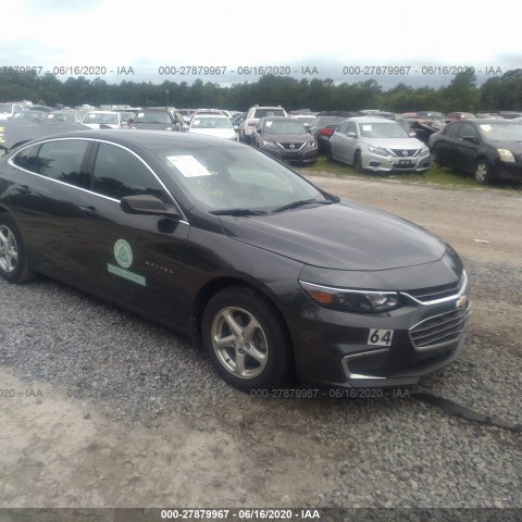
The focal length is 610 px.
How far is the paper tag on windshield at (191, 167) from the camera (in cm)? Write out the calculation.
Edge pixels: (166, 157), (211, 174)
Actual span ≈ 36.8 cm
Span in pixels = √((211 − 166)² + (174 − 157)²) = 48 px
Depth = focal length × actual span / span in pixels = 610 × 36.8 / 48 = 467.7 cm
